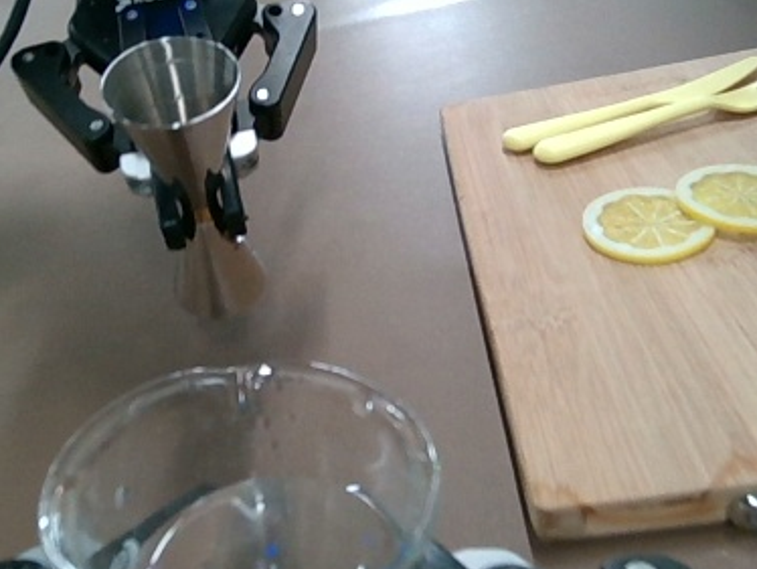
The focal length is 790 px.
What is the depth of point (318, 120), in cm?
59.5
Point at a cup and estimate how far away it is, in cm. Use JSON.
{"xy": [239, 513], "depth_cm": 17.0}
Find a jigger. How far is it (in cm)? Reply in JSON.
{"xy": [171, 86], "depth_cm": 26.6}
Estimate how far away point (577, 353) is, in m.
0.301
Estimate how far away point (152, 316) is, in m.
0.414
